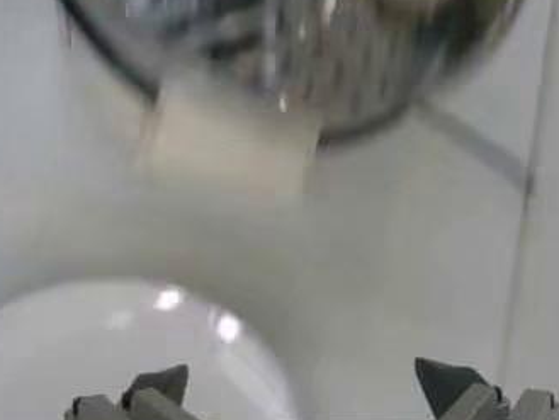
Report the depth value at the plate seen at x=19, y=398.
(A) 55 in
(B) 37 in
(C) 16 in
(D) 24 in
Answer:
(C) 16 in
Distance from point x=515, y=56 to the plate seen at x=19, y=398?
(A) 37 in
(B) 22 in
(C) 14 in
Answer:
(B) 22 in
Can you tell how much farther the camera is from point x=512, y=342 than from point x=106, y=121?
(A) 6 in
(B) 3 in
Answer:
(B) 3 in
What's the depth to point x=211, y=407?
(A) 27 in
(B) 41 in
(C) 17 in
(D) 62 in
Answer:
(C) 17 in
